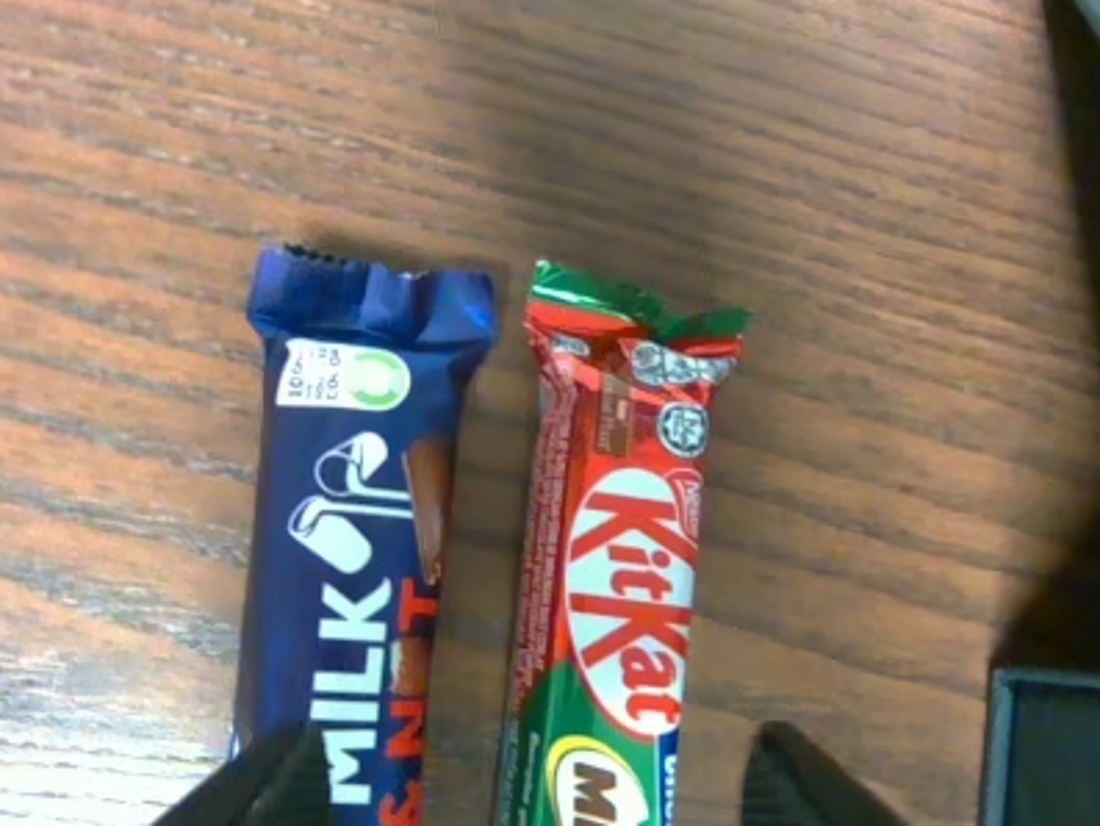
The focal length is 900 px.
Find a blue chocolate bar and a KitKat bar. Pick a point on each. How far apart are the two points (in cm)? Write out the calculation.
Blue chocolate bar: at (375, 334), depth ≈ 14.5 cm
KitKat bar: at (635, 364), depth ≈ 15.2 cm
Offset in the image plane ≈ 4.3 cm
Depth offset = 15.2 − 14.5 = 0.7 cm
Straight-line distance = √(offset in the image plane² + depth offset²) = √(4.3² + 0.7²) = 4.4 cm
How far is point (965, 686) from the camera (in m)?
0.172
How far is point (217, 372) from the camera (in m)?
0.153
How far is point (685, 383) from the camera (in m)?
0.152
